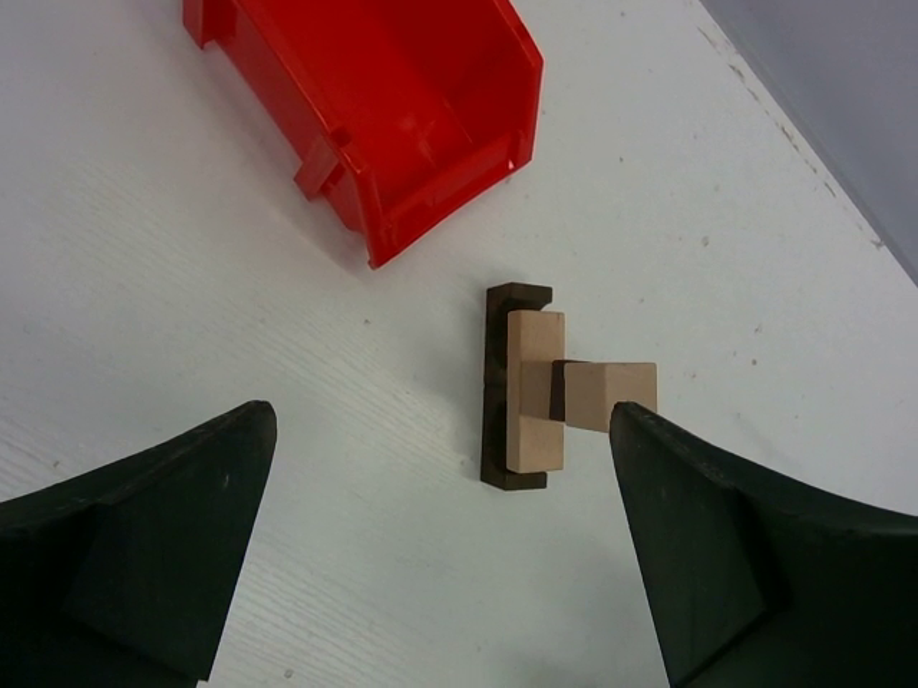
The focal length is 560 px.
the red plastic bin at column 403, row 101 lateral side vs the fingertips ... Left
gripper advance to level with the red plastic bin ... 25.1 cm
